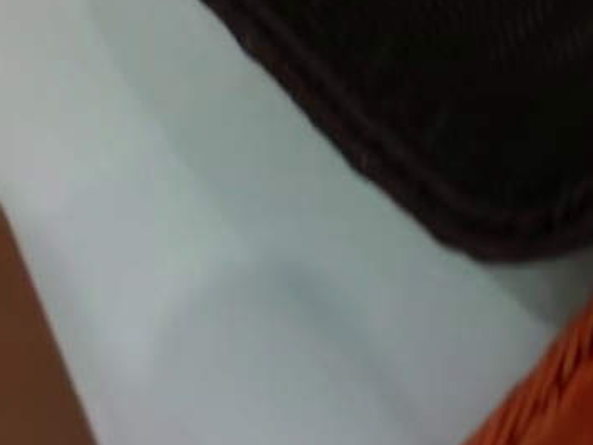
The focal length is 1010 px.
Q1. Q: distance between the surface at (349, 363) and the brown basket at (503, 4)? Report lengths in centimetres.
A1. About 17.1 centimetres

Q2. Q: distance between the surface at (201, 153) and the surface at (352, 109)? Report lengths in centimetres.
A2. About 13.3 centimetres

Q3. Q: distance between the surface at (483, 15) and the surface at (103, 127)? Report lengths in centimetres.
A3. About 17.6 centimetres

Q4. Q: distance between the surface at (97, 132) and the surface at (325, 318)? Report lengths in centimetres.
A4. About 14.0 centimetres

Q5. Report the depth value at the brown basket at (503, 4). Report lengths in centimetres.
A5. About 43.3 centimetres

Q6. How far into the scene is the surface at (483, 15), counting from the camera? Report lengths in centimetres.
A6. About 43.3 centimetres

